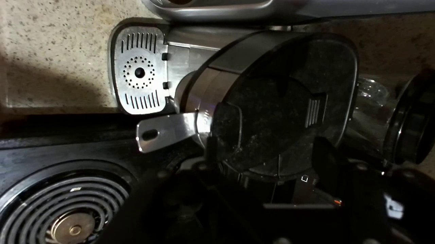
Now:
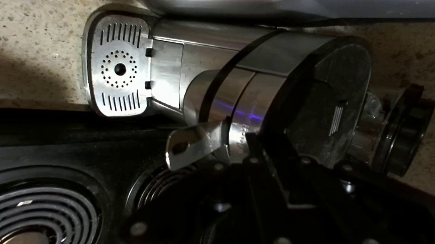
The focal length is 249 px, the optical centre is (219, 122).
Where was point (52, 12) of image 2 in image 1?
[84, 33]
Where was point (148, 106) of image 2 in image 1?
[167, 104]
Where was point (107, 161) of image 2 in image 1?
[137, 154]
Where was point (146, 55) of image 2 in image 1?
[163, 58]
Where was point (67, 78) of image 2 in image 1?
[100, 86]
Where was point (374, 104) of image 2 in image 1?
[381, 93]
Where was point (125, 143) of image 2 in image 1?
hidden
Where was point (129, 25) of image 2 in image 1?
[145, 34]
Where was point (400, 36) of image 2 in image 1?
[419, 17]
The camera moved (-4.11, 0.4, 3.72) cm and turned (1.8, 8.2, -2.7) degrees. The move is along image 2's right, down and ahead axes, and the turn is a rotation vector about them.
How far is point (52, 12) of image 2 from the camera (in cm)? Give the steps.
Same point in image 1: (84, 33)
Lens distortion: small
With the camera's turn undone = (84, 33) rotated by (-1.8, -8.2, 2.7) degrees = (40, 26)
Disparity in y = 26 - 12 = 14 px
Pixels from centre = 26 - 122 = -96 px
Depth = (focal length * move down - pixels from centre * move ahead) / disparity = (249 * 0.4 - (-96) * 3.72) / 14 = (99.6 - (-357.12)) / 14 = 456.72 / 14 = 32.6 cm
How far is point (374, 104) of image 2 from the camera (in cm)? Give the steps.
Same point in image 1: (381, 93)
Lens distortion: small
With the camera's turn undone = (381, 93) rotated by (-1.8, -8.2, 2.7) degrees = (335, 109)
Disparity in x = 335 - 374 = -39 px
Pixels from centre = 335 - 219 = 116 px
Depth = (focal length * move right - pixels from centre * move ahead) / disparity = (249 * (-4.11) - 116 * 3.72) / (-39) = (-1023.39 - 431.52) / (-39) = -1454.91 / (-39) = 37.3 cm
